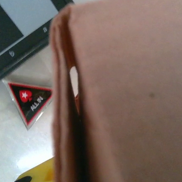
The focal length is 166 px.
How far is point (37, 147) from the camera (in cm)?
23.0
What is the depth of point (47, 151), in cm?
23.5
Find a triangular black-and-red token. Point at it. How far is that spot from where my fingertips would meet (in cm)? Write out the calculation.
Where the fingertips would meet: at (87, 158), depth ≈ 9.3 cm
Triangular black-and-red token: at (32, 99), depth ≈ 20.6 cm
Ahead = object depth − fingertip depth = 20.6 − 9.3 = 11.3 cm
Right of the fingertips ≈ -6.8 cm
Down from the fingertips ≈ -3.0 cm
Straight-line distance = √(ahead² + right² + down²) = √(11.3² + (-6.8)² + (-3.0)²) = 13.5 cm
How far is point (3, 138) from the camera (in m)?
0.21
